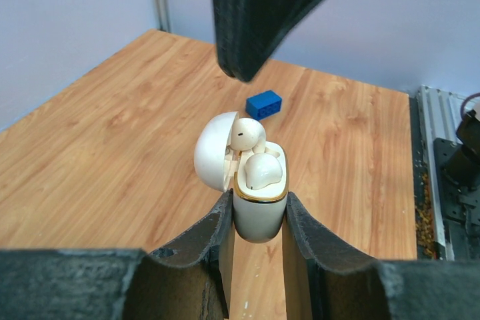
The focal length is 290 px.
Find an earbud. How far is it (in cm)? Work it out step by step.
Pixel: (263, 166)
Edge pixels: (246, 173), (282, 168)
Size in the image = √((282 − 246)² + (173 − 168)²) = 36 px
Real size ≈ 1.5 cm
Distance = focal length × real size ÷ size in the image = 290 × 1.5 ÷ 36 = 12.1 cm
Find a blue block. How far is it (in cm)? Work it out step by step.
Pixel: (263, 103)
Edge pixels: (247, 112), (281, 98)
Size in the image = √((281 − 247)² + (112 − 98)²) = 37 px
Real size ≈ 7.4 cm
Distance = focal length × real size ÷ size in the image = 290 × 7.4 ÷ 37 = 58.0 cm
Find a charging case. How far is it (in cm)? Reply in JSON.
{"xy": [219, 163], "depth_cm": 10.3}
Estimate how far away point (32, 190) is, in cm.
42.3
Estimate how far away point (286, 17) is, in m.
0.108
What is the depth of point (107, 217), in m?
0.408
